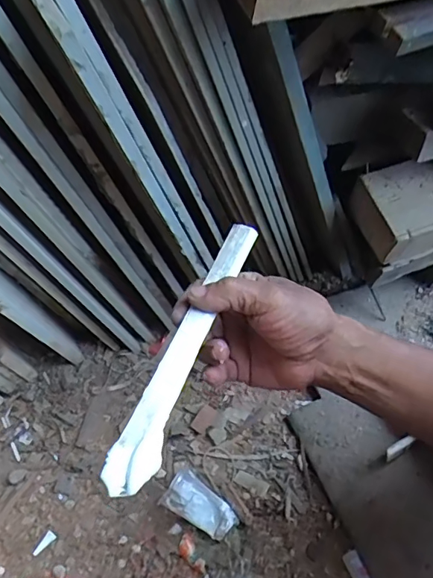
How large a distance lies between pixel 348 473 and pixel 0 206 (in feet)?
1.933

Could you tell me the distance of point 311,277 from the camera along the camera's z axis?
89.7 centimetres

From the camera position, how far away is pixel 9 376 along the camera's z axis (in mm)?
736

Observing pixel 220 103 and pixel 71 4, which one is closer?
pixel 71 4

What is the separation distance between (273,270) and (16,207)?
469mm

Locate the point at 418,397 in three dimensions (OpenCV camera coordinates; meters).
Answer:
(0.163, 0.087, 0.393)

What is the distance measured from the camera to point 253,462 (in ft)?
2.436

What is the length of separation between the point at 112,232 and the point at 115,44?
216 mm

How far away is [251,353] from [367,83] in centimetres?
40.1

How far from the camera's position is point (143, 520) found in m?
0.698

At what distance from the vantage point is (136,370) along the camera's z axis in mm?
800

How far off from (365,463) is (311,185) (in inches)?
16.26

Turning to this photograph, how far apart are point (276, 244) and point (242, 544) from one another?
44.1 centimetres

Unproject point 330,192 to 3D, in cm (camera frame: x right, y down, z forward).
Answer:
(15.9, -13.5, 67.7)

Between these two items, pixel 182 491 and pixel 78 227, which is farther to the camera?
pixel 182 491

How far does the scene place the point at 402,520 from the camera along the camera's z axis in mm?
680

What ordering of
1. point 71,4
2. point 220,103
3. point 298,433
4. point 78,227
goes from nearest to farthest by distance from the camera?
point 71,4
point 220,103
point 78,227
point 298,433

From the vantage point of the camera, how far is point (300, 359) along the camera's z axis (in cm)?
36.8

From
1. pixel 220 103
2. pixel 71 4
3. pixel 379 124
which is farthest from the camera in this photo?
pixel 379 124

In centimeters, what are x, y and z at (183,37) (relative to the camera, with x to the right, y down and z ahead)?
(-2.9, -22.1, 42.8)

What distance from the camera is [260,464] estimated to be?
29.18 inches

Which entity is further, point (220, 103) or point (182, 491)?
point (182, 491)

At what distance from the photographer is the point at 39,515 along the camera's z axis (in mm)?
690
